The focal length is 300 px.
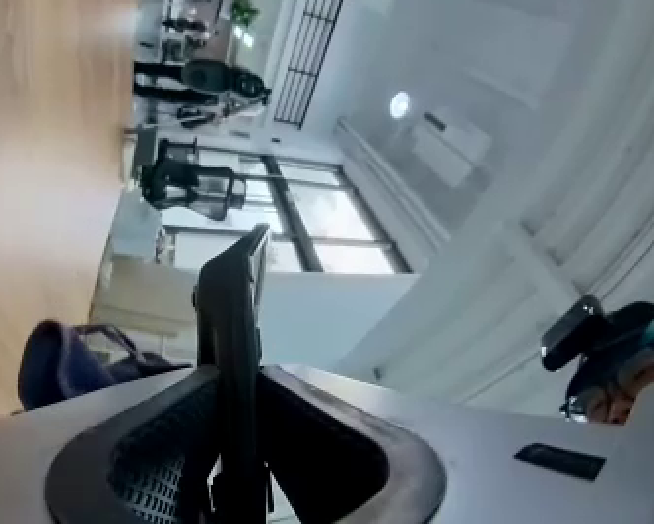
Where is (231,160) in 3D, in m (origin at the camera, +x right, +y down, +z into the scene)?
(-1.787, -1.973, 5.343)

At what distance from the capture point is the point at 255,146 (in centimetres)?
574.1

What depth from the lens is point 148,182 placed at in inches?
75.01

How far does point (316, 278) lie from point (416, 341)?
4.914 ft

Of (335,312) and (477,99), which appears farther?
(477,99)

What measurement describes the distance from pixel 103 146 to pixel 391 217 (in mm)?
5583

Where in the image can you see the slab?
[229,371]

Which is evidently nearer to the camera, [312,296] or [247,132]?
[312,296]

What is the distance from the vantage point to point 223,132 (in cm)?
546.3

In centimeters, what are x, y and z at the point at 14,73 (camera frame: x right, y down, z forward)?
(-24.0, -15.0, 12.2)

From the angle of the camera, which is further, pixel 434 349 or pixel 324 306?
pixel 324 306

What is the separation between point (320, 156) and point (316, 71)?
1.948m

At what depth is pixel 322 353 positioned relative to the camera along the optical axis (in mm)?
3111

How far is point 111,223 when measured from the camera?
0.590 meters

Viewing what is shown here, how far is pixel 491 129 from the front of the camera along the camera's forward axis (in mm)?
4525

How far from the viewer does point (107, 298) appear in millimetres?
2002

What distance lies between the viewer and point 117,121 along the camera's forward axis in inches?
20.51

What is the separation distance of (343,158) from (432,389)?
223.84 inches
